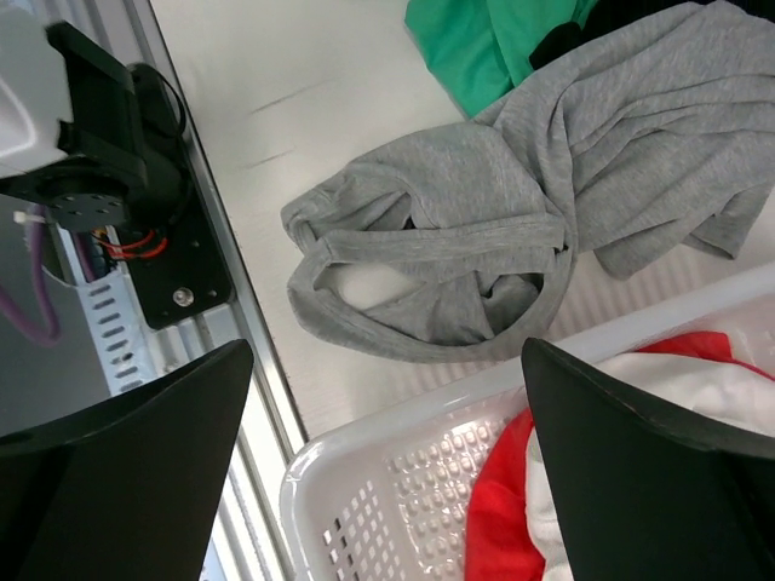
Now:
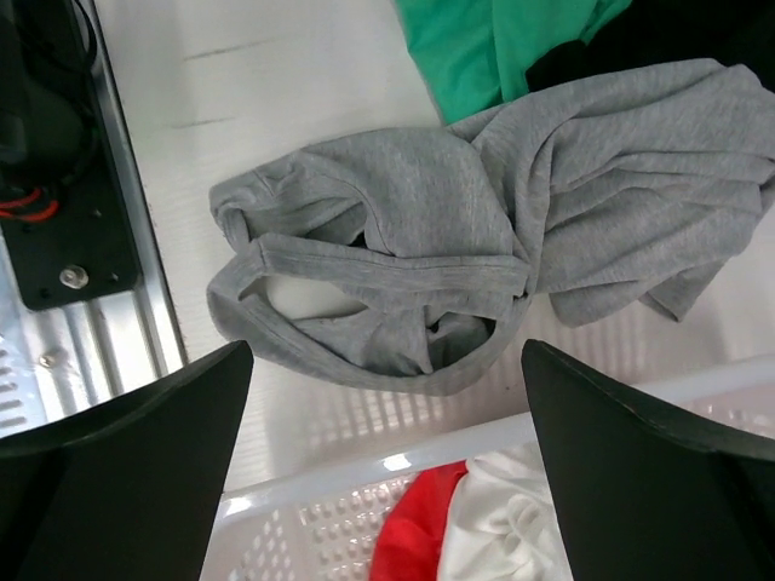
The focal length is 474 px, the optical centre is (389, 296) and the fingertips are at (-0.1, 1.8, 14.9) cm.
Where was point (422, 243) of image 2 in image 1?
[462, 213]
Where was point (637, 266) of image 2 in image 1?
[672, 206]
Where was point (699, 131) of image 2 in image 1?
[695, 66]
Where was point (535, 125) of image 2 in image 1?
[543, 95]
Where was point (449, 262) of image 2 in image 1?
[488, 225]
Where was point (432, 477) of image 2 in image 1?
[510, 436]
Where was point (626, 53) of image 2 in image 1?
[616, 20]
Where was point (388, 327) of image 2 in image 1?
[446, 299]
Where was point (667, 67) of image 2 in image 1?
[650, 18]
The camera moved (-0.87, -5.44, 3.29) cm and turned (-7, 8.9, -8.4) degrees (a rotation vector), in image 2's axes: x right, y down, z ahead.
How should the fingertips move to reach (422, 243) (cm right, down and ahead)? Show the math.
Same point in image 1: (462, 213)
Lens distortion: small
Without the rotation = (462, 213) rotated by (7, -8.9, 8.4) degrees = (405, 160)
Shift in y = 160 − 243 = -83 px
Pixels from centre = 160 − 296 = -136 px
Depth = (focal length × move down − pixels from centre × move ahead) ÷ shift = (474 × (-5.44) − (-136) × 3.29) ÷ (-83) = (-2578.56 − (-447.44)) ÷ (-83) = -2131.12 ÷ (-83) = 25.7 cm
Right of the camera = (x − centre x) × depth ÷ focal length = (422 − 389) × 25.7 ÷ 474 = 1.8 cm
Down from the camera = (y − centre y) × depth ÷ focal length = (243 − 296) × 25.7 ÷ 474 = -2.9 cm
Offset = (right, down, depth) − fingertips = (1.8, -2.9, 25.7) − (-0.1, 1.8, 14.9) = (1.9, -4.7, 10.8) cm
If I closed now, would that point be between the fingertips? no
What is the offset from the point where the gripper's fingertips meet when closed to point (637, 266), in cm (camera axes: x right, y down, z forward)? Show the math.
Same point in image 1: (672, 206)
Lens distortion: small
Without the rotation = (672, 206) rotated by (7, -8.9, 8.4) degrees = (599, 189)
Shift in y = 189 − 266 = -77 px
Pixels from centre = 189 − 296 = -107 px
Depth = (focal length × move down − pixels from centre × move ahead) ÷ shift = (474 × (-5.44) − (-107) × 3.29) ÷ (-77) = (-2578.56 − (-352.03)) ÷ (-77) = -2226.53 ÷ (-77) = 28.9 cm
Right of the camera ≈ 15.3 cm
Down from the camera ≈ -1.8 cm
Offset = (right, down, depth) − fingertips = (15.3, -1.8, 28.9) − (-0.1, 1.8, 14.9) = (15.4, -3.6, 14.0) cm
If I closed now, would that point be between the fingertips? no
